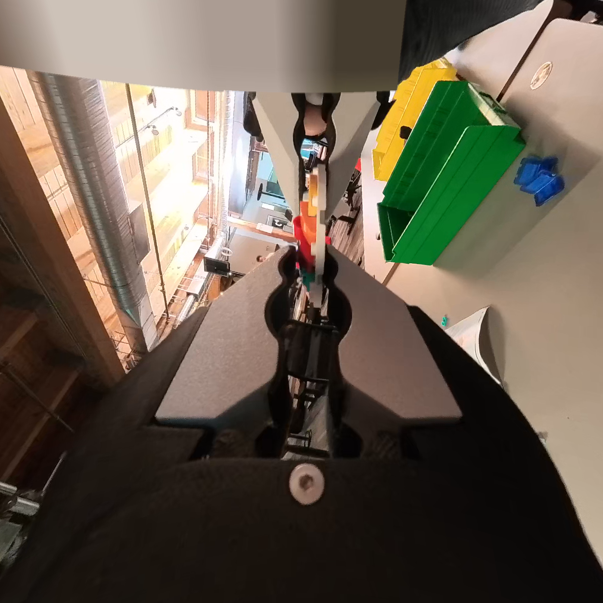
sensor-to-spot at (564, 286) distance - 0.32 m
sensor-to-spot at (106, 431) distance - 0.06 m
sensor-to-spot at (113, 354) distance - 4.17 m
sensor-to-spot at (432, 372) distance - 0.07 m
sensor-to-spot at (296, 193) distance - 0.14 m
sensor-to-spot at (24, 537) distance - 3.41 m
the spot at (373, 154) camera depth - 0.92 m
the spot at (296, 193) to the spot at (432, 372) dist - 0.10 m
